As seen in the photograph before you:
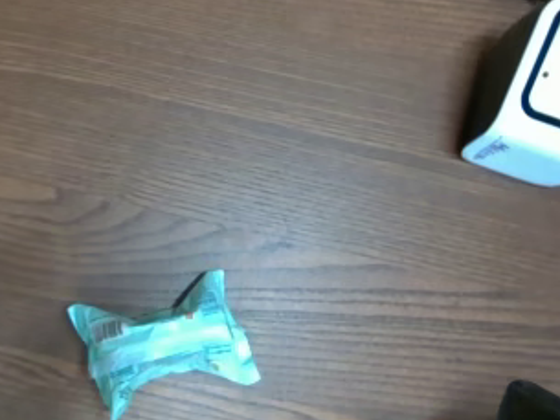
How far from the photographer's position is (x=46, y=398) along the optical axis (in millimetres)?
415

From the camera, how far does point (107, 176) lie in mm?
448

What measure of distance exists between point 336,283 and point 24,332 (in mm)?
242

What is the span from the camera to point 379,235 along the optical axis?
0.50 metres

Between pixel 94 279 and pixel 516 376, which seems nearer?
pixel 94 279

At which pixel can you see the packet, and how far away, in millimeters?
(160, 343), 396 millimeters

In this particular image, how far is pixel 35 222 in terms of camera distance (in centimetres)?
43.0

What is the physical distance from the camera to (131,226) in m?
0.45

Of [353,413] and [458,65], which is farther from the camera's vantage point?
[458,65]

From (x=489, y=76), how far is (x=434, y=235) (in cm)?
14.0

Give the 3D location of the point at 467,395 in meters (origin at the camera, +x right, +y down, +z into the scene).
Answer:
(0.142, 0.144, 0.495)

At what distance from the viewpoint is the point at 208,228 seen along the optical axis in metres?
0.46

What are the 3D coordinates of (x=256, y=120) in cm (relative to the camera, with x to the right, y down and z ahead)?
(-2.1, -7.2, 48.4)

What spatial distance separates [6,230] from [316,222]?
0.24 metres

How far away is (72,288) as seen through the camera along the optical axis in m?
0.43

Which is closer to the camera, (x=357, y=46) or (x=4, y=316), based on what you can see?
(x=4, y=316)

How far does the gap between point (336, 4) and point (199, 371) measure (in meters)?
0.32

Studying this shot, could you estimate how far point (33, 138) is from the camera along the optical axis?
1.436 feet
